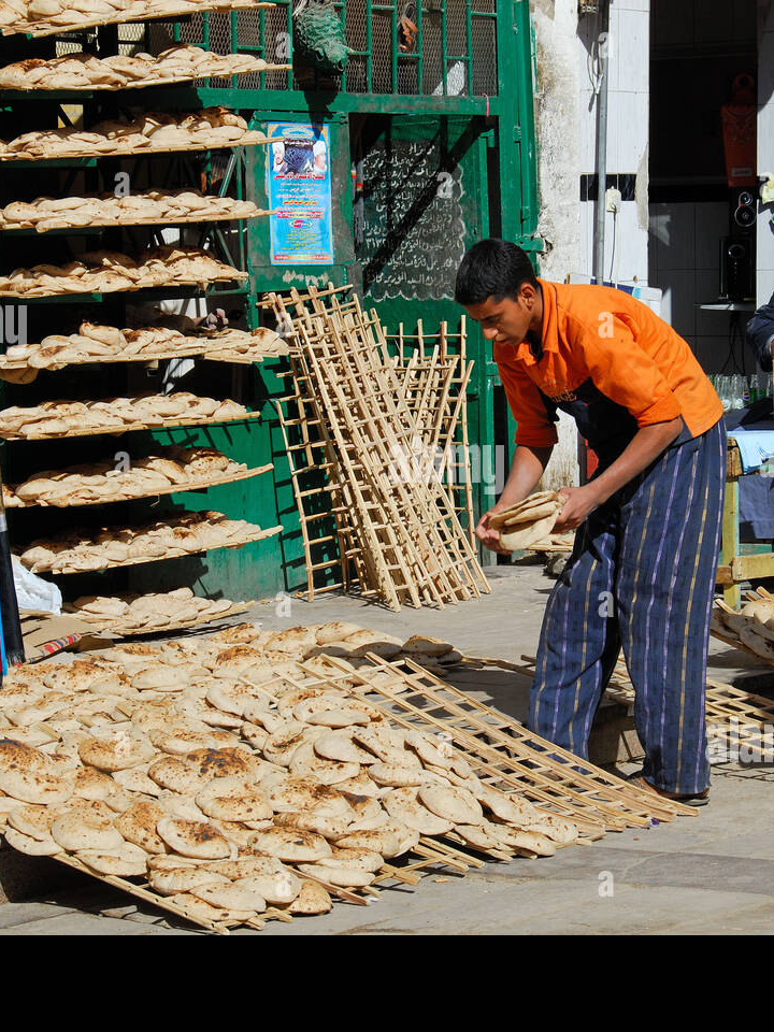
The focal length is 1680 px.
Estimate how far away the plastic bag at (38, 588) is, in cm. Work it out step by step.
Edge pixels: (18, 558), (19, 609)
True size ≈ 24.9 cm
Apparent size = sqrt((19 - 18)^2 + (609 - 558)^2) = 51 px
Distance = focal length * true size / apparent size = 1680 * 24.9 / 51 = 820.2 cm
